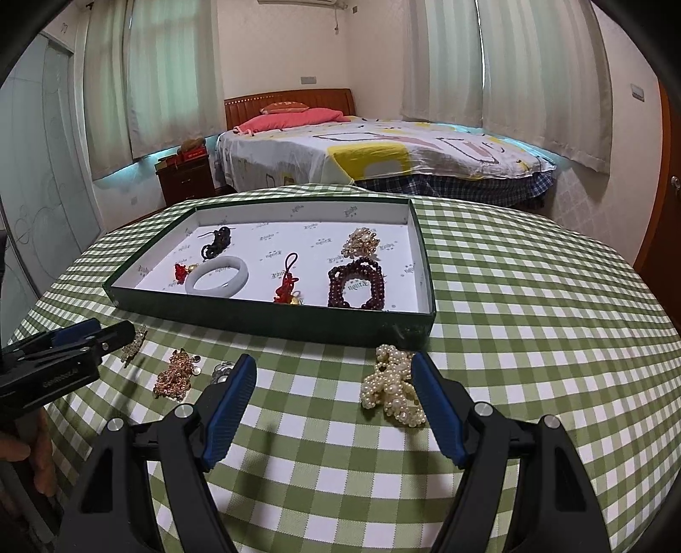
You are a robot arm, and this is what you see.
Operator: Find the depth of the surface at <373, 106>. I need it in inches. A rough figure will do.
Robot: 84 in, roughly.
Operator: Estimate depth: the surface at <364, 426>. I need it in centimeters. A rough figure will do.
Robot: Its depth is about 13 cm.
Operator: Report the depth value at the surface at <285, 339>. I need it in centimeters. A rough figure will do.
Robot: It's about 19 cm away.
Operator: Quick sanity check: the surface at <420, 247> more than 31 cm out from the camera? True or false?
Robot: false
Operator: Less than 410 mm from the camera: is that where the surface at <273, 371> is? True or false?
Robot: true
